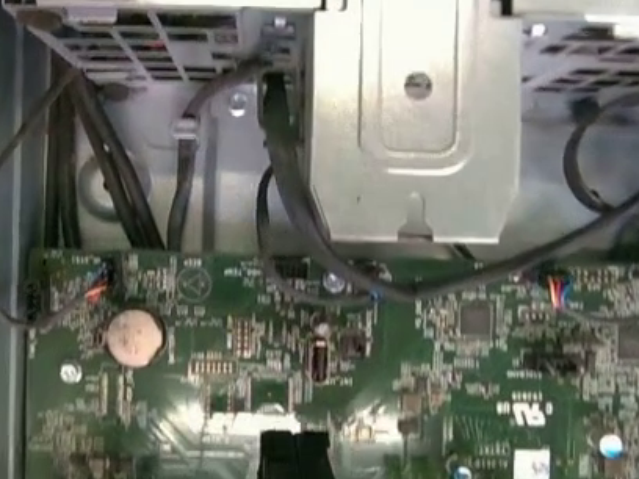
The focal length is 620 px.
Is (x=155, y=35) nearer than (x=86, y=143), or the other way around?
(x=155, y=35)

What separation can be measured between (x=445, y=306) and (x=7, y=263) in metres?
0.155

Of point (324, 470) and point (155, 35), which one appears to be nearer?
point (324, 470)

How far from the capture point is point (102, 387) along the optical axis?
0.719 feet

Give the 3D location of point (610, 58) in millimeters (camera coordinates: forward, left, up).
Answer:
(187, -84, 53)

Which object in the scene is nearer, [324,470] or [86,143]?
[324,470]

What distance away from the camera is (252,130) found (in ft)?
0.770

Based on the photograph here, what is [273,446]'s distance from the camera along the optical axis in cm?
14.5

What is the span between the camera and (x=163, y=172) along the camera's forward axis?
0.769 feet

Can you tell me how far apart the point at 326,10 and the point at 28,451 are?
18.4cm

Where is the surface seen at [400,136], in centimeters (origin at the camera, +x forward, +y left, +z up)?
(14.4, -1.8, 2.3)

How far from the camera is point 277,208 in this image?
9.34 inches

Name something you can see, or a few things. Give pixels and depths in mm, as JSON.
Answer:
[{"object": "board", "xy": [209, 439], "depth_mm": 224}, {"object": "silver drive cage", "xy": [414, 69], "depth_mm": 143}, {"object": "round coin battery", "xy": [133, 337], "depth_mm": 214}]

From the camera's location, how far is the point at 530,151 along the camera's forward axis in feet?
0.807

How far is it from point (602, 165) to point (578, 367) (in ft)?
0.255

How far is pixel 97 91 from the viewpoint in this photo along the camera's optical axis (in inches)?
8.85

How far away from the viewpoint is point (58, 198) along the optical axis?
0.229 metres
